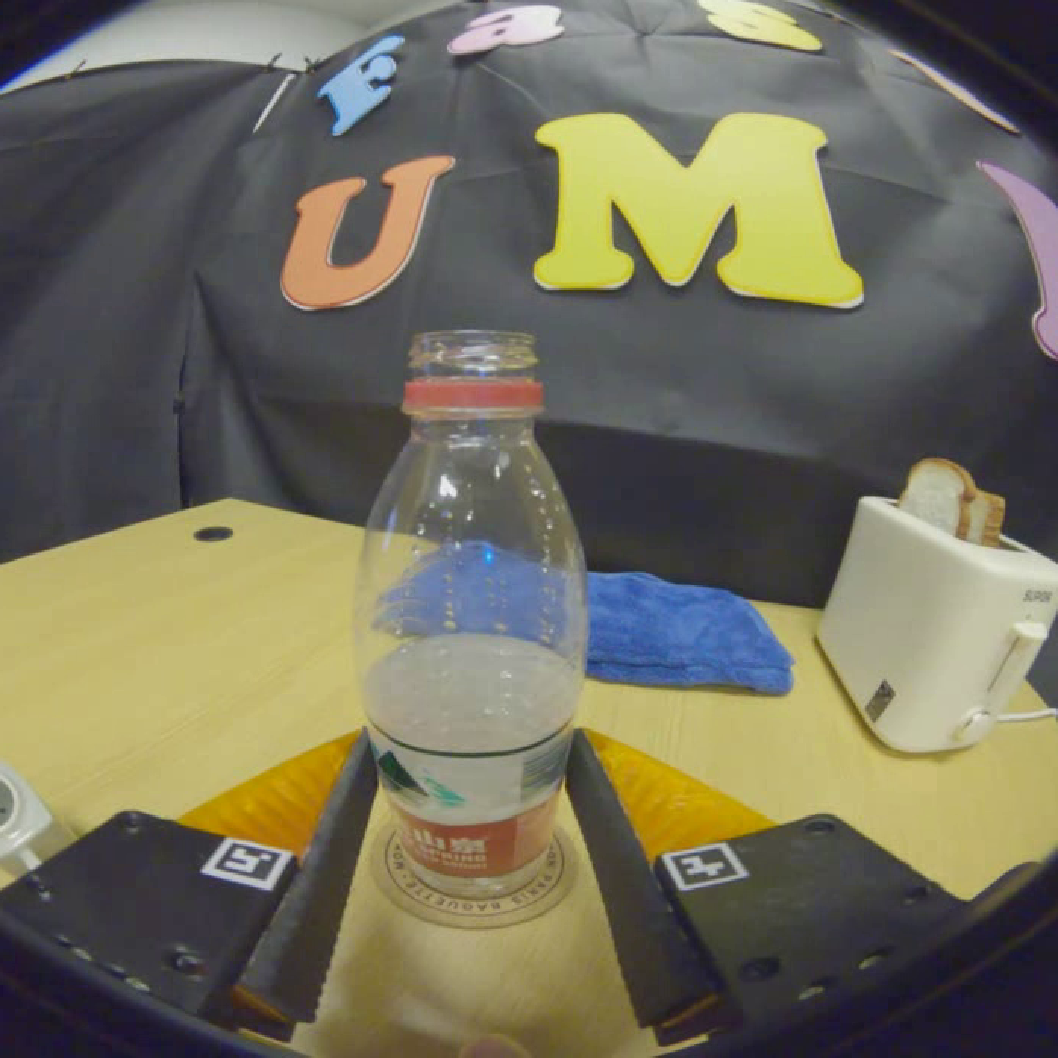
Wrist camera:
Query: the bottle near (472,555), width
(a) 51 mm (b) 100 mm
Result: (a) 51 mm
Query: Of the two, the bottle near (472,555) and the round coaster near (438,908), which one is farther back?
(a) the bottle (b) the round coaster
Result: (b) the round coaster
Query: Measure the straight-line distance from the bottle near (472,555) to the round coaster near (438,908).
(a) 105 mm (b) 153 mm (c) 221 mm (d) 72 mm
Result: (b) 153 mm
